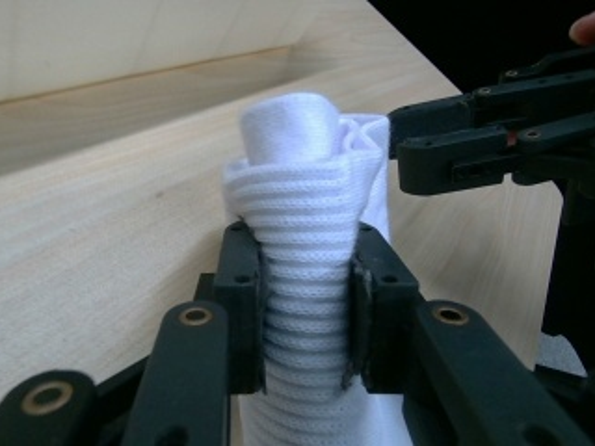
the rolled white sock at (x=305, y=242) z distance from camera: 8.5 centimetres
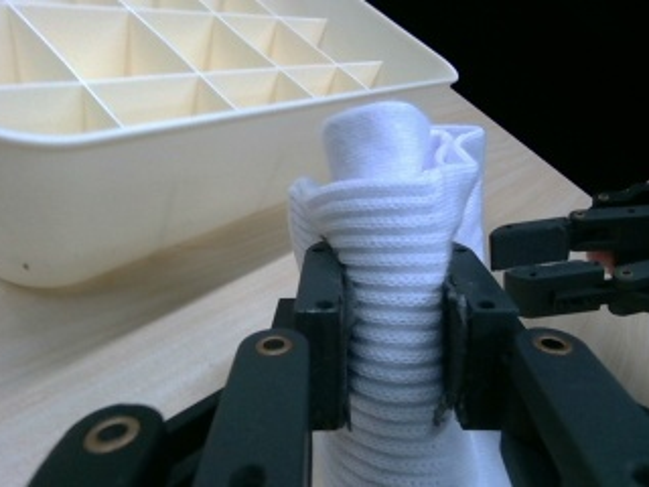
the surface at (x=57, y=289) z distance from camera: 17.4 centimetres
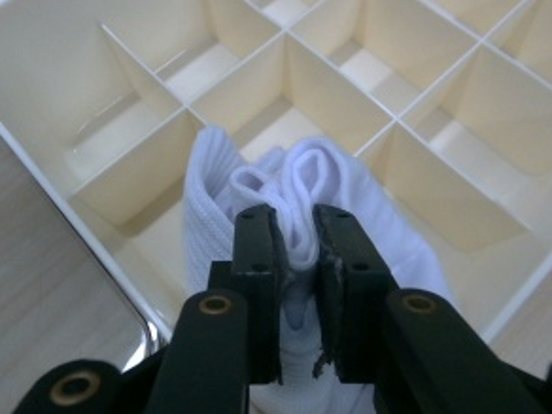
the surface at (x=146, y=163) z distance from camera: 17.2 centimetres
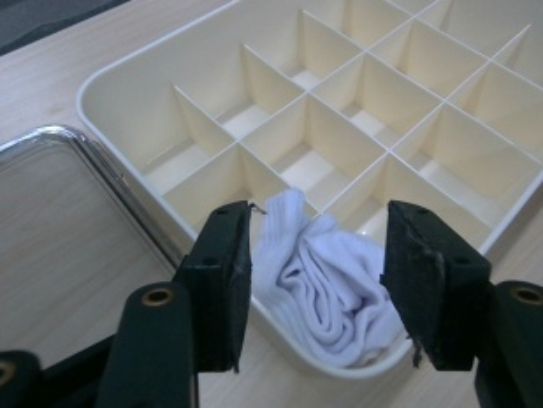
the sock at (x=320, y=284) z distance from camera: 15.1 centimetres
